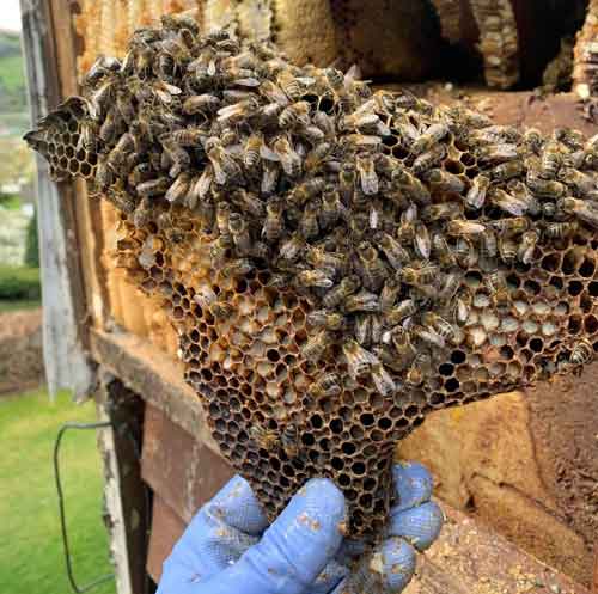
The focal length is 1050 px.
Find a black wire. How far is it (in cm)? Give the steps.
Position in the image: (62, 507)
Edges: (68, 423), (78, 593)
Size in pixels = sqrt((78 - 68)^2 + (593 - 423)^2) = 170 px
True size: about 14.7 cm
Distance = focal length * true size / size in pixels = 1050 * 14.7 / 170 = 90.8 cm
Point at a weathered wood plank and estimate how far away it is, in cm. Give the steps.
Position in the image: (152, 379)
Edges: (92, 330), (218, 448)
Size in pixels = sqrt((218 - 92)^2 + (448 - 330)^2) = 173 px
True size: about 12.4 cm
Distance = focal length * true size / size in pixels = 1050 * 12.4 / 173 = 75.3 cm
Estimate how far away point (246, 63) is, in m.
0.464
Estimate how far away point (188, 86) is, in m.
0.465
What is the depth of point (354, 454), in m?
0.478
